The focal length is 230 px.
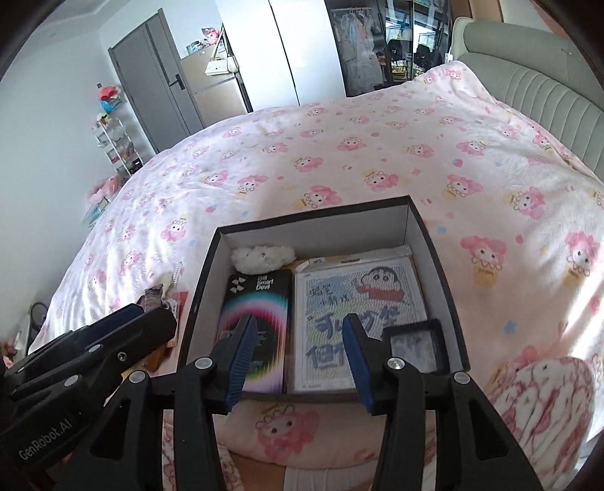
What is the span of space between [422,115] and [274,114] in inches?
25.53

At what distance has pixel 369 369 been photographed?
7.6cm

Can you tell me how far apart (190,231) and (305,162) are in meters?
0.355

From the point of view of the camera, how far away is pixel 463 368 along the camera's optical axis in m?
0.155

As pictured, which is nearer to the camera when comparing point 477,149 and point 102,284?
point 477,149

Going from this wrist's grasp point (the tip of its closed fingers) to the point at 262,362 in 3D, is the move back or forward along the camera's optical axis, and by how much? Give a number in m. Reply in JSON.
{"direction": "forward", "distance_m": 0.139}

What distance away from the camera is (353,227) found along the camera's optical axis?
1.093ft

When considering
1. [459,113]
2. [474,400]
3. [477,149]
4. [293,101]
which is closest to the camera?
[474,400]

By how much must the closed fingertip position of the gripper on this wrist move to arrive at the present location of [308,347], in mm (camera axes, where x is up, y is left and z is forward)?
(-72, -11, 144)

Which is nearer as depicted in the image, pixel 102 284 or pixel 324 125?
pixel 102 284

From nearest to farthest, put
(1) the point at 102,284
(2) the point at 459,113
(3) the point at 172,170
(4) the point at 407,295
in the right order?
1. (4) the point at 407,295
2. (1) the point at 102,284
3. (2) the point at 459,113
4. (3) the point at 172,170

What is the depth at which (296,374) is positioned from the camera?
0.832ft

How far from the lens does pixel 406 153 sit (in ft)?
1.756

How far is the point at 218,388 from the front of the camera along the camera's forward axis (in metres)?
0.069

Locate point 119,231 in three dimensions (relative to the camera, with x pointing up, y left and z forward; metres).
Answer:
(0.098, 0.634, 0.638)

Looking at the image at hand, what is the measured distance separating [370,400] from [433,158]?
607 mm

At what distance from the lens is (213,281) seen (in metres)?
0.323

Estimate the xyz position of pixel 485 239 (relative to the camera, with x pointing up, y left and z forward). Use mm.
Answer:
(33, -312, 298)

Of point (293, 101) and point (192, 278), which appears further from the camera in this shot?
point (293, 101)

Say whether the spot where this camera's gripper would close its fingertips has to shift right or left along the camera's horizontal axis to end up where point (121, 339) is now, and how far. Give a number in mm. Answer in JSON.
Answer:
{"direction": "left", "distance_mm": 80}

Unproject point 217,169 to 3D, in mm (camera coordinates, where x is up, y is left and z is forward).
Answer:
(296, 269, 696)

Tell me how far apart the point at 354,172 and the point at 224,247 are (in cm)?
36.2

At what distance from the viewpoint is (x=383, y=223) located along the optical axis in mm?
326

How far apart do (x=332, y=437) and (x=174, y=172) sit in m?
1.007

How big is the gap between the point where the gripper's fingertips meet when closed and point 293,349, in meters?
0.164

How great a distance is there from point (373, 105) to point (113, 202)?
1.303m

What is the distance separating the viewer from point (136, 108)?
1819mm
